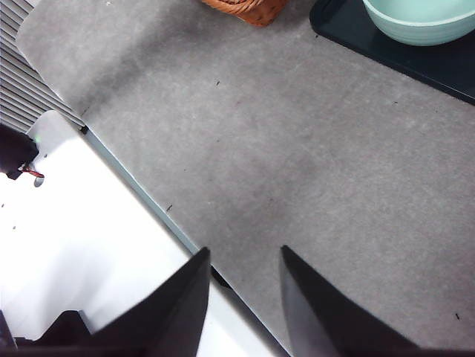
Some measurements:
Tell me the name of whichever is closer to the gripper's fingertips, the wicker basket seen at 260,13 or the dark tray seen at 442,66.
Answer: dark tray
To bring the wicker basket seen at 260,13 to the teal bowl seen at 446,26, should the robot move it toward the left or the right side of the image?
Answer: right
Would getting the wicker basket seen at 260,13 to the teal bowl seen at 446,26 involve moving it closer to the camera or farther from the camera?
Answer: closer
